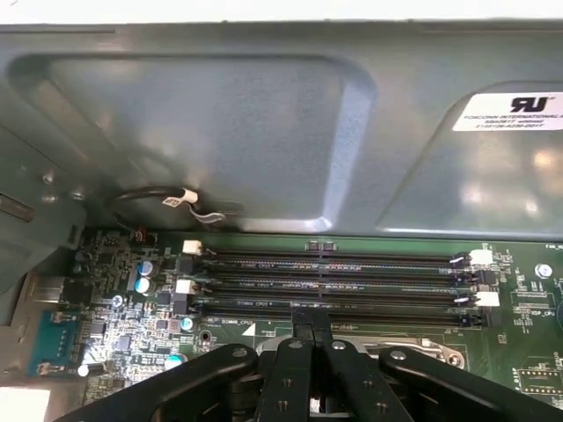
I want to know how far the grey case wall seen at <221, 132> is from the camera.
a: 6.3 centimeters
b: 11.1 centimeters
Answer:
b: 11.1 centimeters
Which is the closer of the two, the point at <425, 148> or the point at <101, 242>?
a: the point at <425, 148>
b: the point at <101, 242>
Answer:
a: the point at <425, 148>
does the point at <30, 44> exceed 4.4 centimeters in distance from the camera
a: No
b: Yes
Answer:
b: Yes
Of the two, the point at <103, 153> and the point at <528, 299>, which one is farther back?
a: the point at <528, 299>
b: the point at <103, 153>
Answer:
a: the point at <528, 299>
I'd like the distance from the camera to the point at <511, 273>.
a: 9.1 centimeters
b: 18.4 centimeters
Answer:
b: 18.4 centimeters
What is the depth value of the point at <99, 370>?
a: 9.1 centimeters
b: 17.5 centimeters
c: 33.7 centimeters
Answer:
b: 17.5 centimeters
